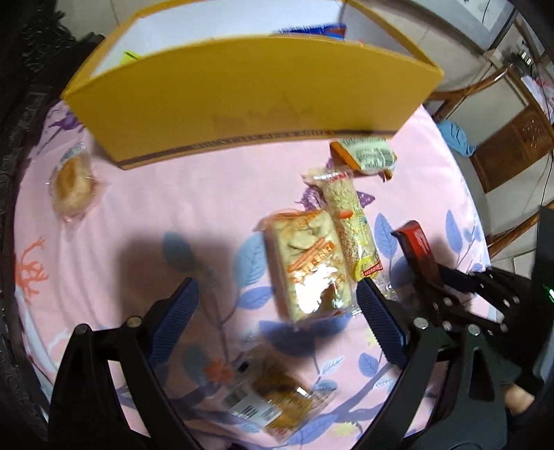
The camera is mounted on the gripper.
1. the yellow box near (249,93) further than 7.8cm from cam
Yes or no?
Yes
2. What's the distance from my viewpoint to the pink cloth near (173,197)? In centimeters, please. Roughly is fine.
About 18cm.
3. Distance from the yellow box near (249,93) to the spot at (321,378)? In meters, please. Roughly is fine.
Estimated: 0.24m.
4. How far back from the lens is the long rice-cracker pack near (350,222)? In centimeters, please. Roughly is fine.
It's roughly 16cm from the lens.
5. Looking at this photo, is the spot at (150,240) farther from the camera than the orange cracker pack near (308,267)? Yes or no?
Yes
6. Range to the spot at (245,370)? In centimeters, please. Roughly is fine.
The camera is 14cm from the spot at (245,370).
